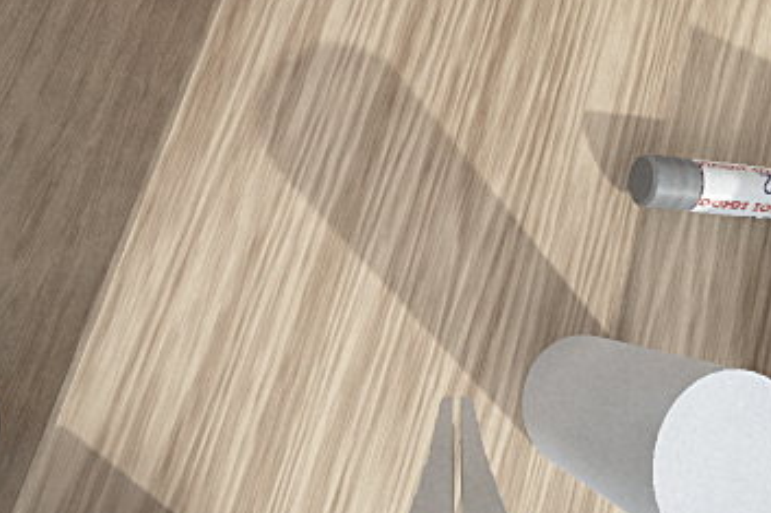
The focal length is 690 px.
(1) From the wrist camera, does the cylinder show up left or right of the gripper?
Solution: Right.
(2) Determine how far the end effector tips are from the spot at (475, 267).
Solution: 67 millimetres.
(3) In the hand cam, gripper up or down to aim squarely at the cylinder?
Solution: Down.
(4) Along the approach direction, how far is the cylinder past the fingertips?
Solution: 5 millimetres.
